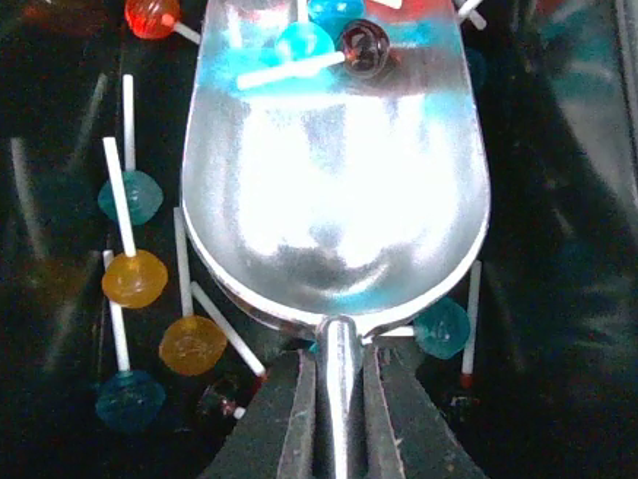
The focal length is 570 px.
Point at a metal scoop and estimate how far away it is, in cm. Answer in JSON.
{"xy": [336, 187], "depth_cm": 11.2}
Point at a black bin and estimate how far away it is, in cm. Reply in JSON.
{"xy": [605, 414], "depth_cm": 9.0}
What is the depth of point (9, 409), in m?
0.101
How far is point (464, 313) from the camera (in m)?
0.140
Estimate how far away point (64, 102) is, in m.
0.125
